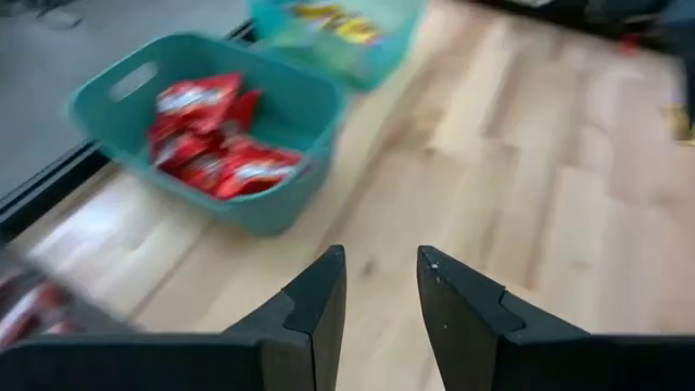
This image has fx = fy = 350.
The axial distance from the jaws to the teal bin at (x=112, y=106) is 22.0 centimetres.
For the TCP to aim directly at the teal bin at (x=112, y=106), the required in-plane correction is 22.2 centimetres to the left and 2.6 centimetres up.
